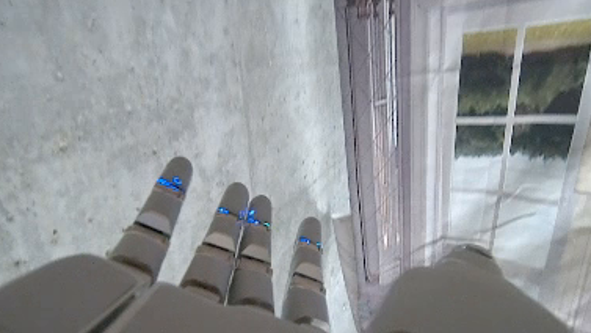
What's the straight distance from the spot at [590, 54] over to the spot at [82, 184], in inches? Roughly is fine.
26 inches or so.
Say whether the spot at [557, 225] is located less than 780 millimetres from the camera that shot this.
yes
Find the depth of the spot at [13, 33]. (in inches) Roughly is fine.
Approximately 12 inches.
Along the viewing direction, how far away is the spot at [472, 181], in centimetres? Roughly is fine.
About 64 centimetres from the camera.
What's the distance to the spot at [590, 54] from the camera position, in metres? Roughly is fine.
Estimated at 0.50 metres.
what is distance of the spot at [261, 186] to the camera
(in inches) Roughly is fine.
26 inches from the camera.
